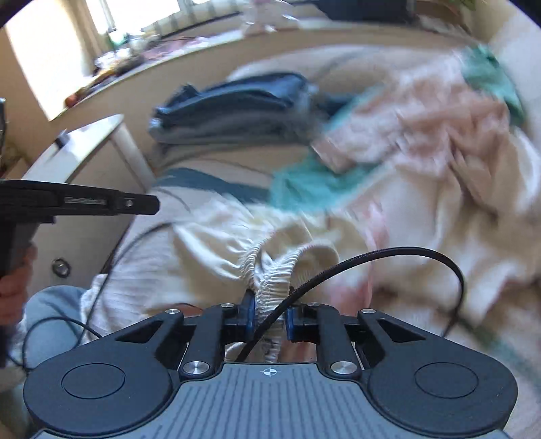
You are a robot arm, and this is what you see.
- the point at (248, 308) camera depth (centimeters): 10.3
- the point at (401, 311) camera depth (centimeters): 19.5
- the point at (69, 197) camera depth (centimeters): 10.8
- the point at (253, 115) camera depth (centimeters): 34.5
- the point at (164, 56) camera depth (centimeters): 84.4
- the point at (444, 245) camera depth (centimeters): 19.6
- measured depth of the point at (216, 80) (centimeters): 78.0
